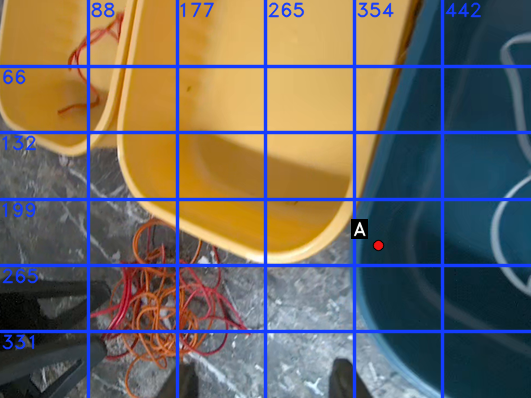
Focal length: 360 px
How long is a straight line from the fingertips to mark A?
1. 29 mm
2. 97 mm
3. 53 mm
2. 97 mm
